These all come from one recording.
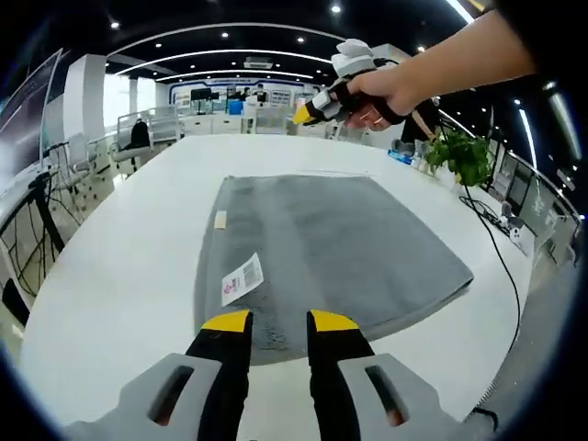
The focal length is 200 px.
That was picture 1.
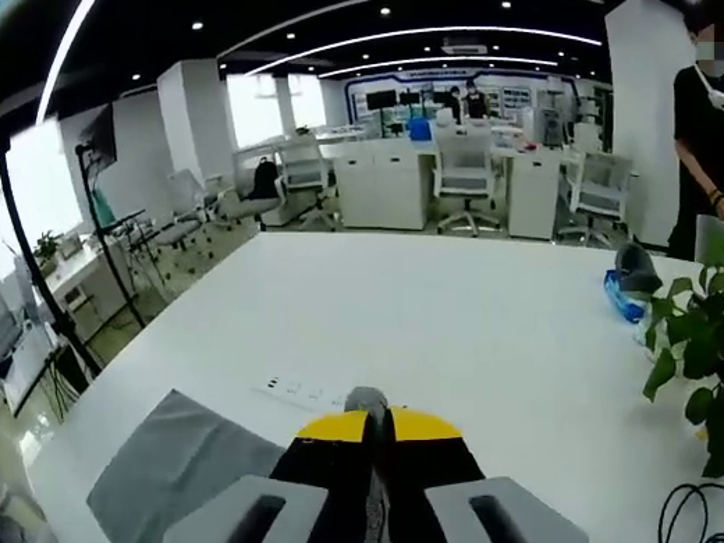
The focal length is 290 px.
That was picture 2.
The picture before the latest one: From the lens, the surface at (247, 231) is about two hundred sixty millimetres away.
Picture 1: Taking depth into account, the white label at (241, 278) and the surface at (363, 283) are one hundred thirty-four millimetres apart.
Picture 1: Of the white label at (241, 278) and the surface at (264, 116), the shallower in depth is the white label at (241, 278).
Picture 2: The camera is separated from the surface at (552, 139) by two thousand three hundred twenty-seven millimetres.
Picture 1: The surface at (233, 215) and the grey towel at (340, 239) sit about one hundred sixty-two millimetres from each other.
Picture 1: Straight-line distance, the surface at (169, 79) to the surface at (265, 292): seven thousand seven hundred thirty-five millimetres.
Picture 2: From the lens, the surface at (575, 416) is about three hundred sixteen millimetres away.
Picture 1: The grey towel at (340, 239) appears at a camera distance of two hundred sixty-seven millimetres.
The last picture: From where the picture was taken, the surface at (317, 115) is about six thousand two hundred forty-eight millimetres away.
